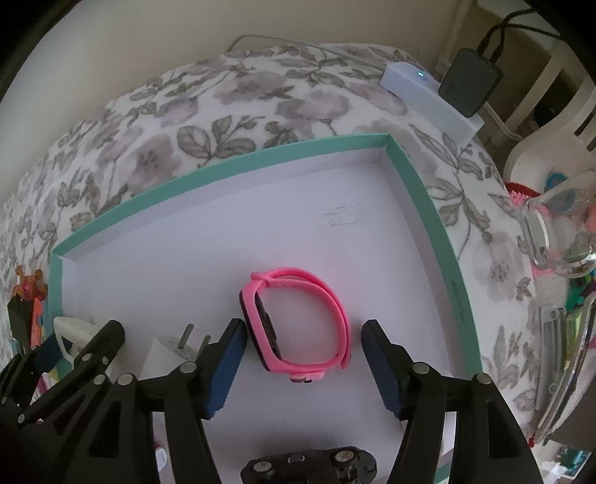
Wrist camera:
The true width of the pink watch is 0.048 m.
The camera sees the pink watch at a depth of 0.119 m.
